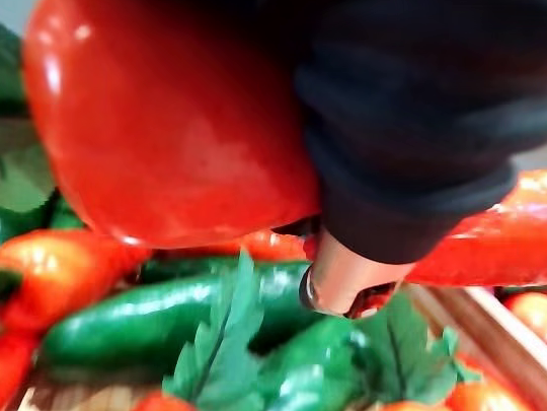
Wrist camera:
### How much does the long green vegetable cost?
I can't tell its price from the photo.

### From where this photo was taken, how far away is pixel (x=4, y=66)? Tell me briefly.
Around 69 mm.

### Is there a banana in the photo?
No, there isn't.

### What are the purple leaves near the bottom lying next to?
The leaves are green, not purple; they're next to green vegetables.

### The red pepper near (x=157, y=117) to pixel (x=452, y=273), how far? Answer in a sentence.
I get 117 mm.

